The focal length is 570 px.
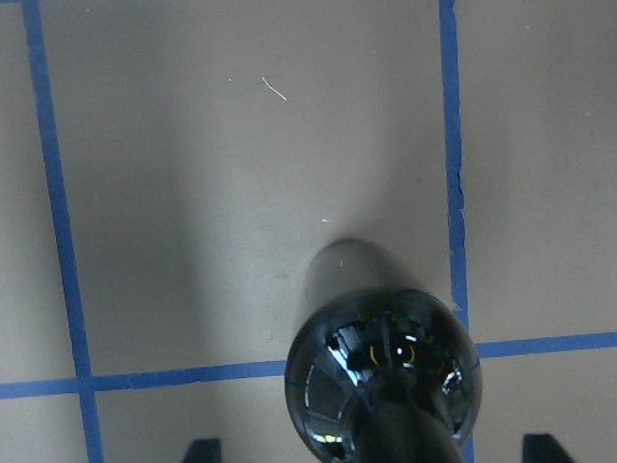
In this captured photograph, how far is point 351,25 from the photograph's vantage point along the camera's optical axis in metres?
0.34

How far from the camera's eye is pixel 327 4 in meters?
0.34

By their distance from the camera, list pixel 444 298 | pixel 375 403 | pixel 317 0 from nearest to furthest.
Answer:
pixel 375 403 < pixel 317 0 < pixel 444 298

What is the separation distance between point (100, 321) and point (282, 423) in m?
0.13

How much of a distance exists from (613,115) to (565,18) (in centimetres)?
6.5

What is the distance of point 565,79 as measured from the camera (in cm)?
33.9

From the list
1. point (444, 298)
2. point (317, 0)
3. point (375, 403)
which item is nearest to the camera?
point (375, 403)

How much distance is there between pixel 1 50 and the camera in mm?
345

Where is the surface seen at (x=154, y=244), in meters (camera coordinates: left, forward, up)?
(0.095, 0.359, -0.008)

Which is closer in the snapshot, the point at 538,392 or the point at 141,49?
the point at 141,49

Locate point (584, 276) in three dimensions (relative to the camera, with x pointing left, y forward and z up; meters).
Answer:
(-0.173, 0.355, -0.029)

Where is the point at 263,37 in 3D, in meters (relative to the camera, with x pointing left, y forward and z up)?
(0.026, 0.340, 0.113)

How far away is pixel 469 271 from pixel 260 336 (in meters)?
0.14

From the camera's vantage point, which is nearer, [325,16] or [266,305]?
[325,16]

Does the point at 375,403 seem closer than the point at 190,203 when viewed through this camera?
Yes

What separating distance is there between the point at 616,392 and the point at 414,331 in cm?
24.6

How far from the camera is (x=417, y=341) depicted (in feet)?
0.64

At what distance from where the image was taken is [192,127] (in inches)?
13.71

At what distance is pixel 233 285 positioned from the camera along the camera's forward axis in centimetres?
36.1

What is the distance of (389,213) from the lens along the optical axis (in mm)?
352

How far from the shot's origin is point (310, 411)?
196 mm

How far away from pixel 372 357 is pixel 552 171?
0.22 meters

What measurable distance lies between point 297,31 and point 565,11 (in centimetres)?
15.8
